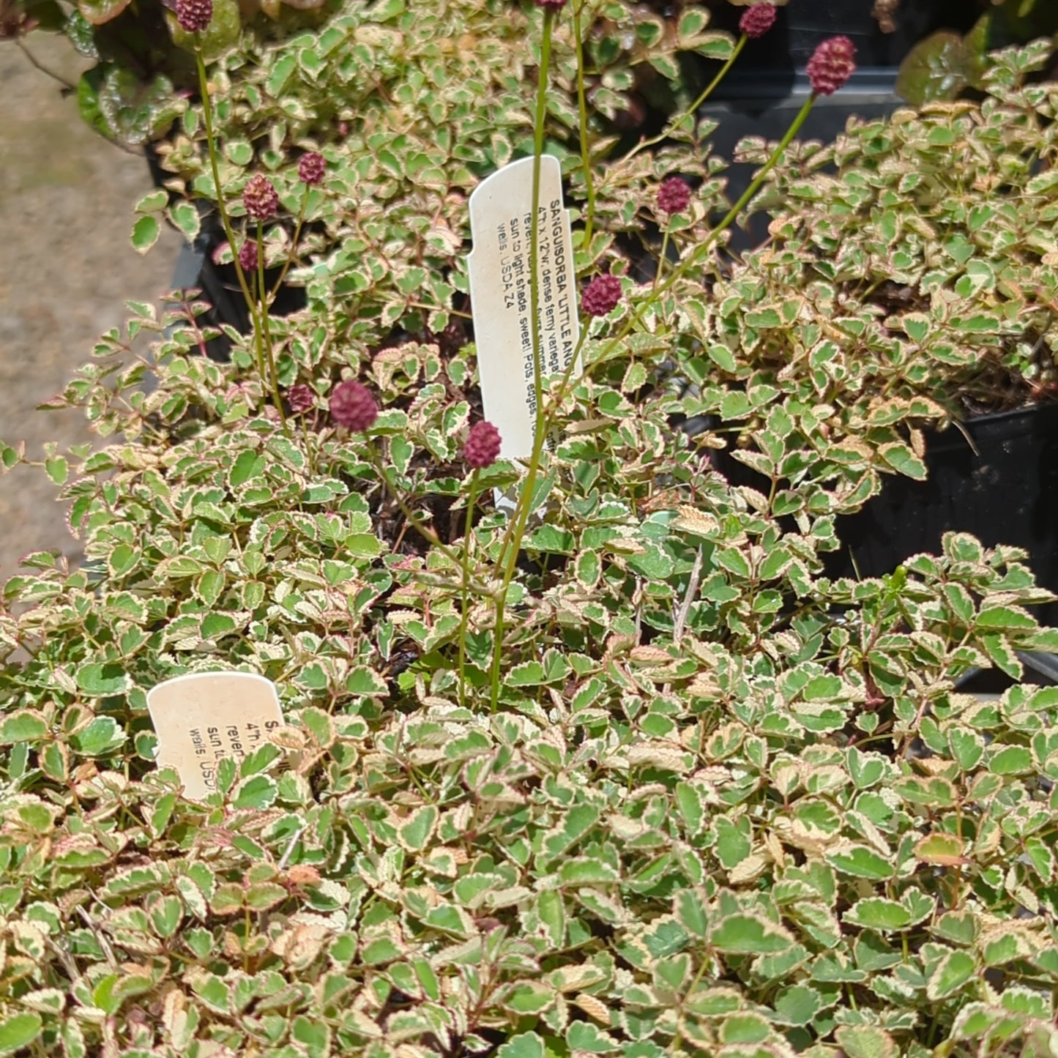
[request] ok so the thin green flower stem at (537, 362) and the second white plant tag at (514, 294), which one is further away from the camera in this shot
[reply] the second white plant tag
